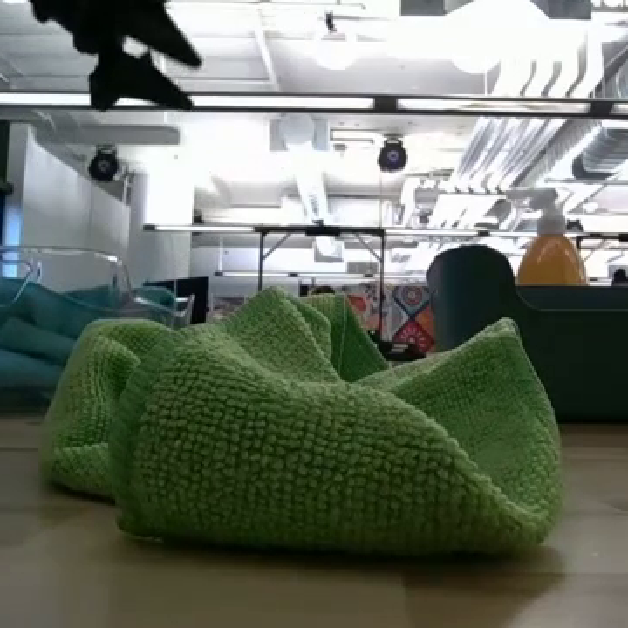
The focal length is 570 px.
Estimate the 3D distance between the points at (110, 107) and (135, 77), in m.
0.061
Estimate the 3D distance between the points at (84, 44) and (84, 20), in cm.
2.6
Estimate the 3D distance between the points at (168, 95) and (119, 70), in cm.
5.1
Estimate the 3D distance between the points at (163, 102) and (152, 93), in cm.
1.2
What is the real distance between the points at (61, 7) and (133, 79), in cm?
7.5
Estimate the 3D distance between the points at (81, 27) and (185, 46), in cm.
8.8
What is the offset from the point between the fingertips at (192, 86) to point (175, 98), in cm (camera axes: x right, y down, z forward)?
-2.1, 0.4, 1.8
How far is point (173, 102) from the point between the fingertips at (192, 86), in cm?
2.9
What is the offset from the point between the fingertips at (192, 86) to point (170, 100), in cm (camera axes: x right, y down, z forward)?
-2.6, 0.6, 1.6
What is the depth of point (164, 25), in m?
0.473
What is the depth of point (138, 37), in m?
0.461
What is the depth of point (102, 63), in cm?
52.1
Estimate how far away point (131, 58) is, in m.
0.536
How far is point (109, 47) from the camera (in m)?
0.517
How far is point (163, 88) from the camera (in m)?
0.528
